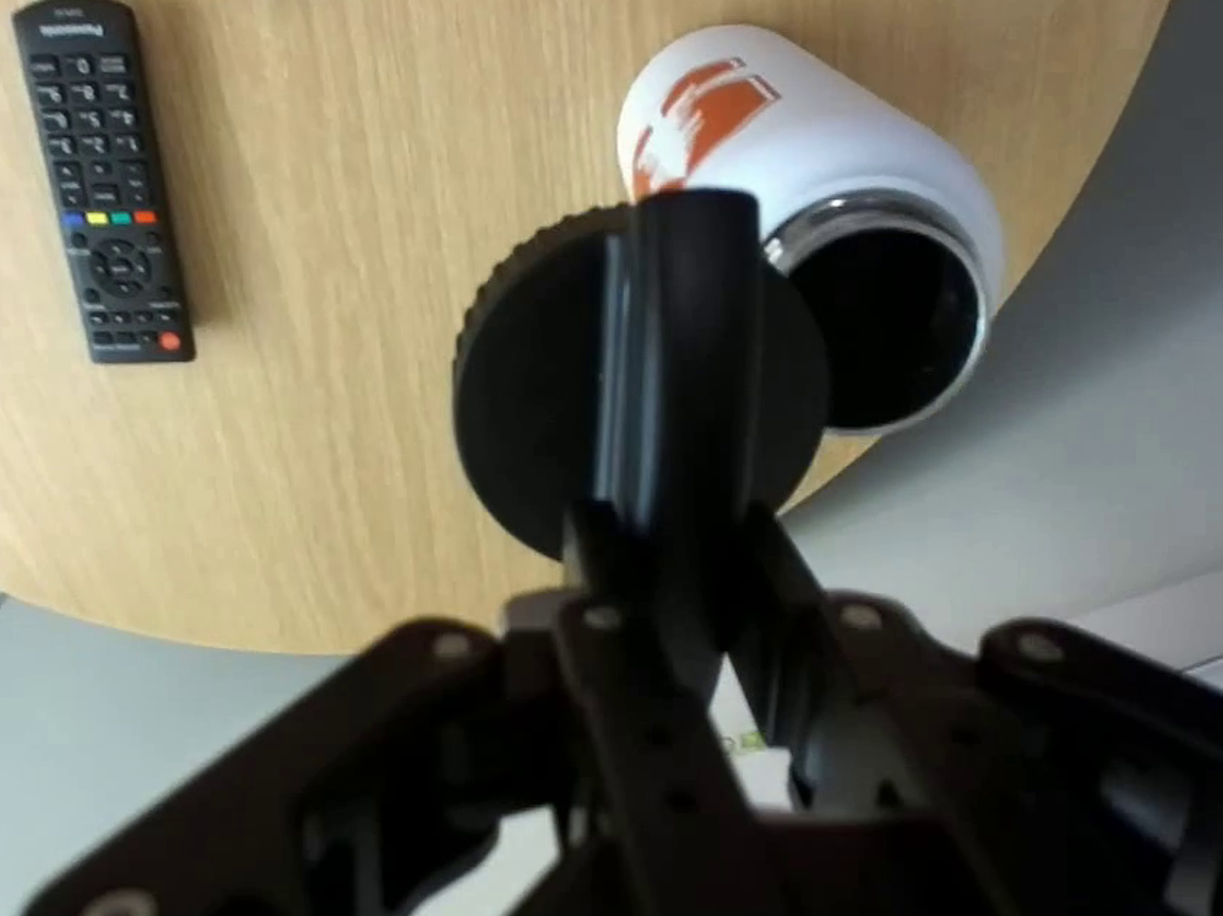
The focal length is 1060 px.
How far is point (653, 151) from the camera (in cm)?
37.1
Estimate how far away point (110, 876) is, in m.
0.09
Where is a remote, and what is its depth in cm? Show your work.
Pixel: (75, 29)
Edge pixels: (52, 194), (159, 170)
Span in the image = sqrt((159 - 52)^2 + (194 - 170)^2) = 110 px
True span ≈ 4.8 cm
Distance from the camera = focal length * true span / span in the image = 1060 * 4.8 / 110 = 46.3 cm
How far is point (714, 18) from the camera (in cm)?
43.3
